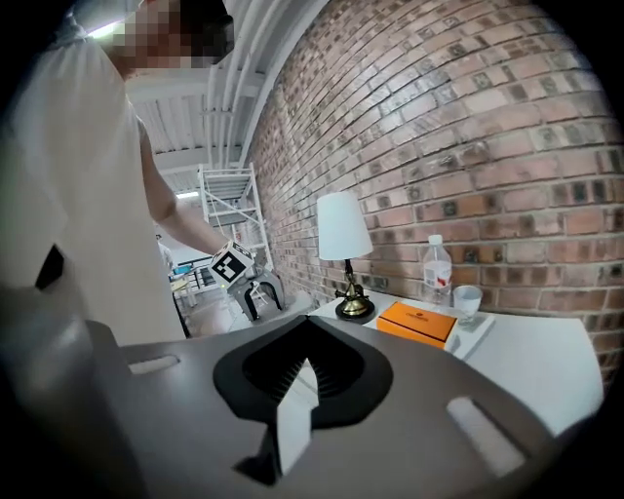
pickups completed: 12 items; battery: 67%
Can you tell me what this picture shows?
A fisheye view shows a person in a pale sleeveless top near a brick wall, with a gripper device by their arm and a white surface holding a few household items.
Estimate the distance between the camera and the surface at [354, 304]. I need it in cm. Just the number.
27.4
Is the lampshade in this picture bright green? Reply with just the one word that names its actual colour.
White
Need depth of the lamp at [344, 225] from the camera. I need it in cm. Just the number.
23.2
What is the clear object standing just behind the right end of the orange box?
It is a clear plastic bottle.
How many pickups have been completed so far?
12 items have been picked up so far.
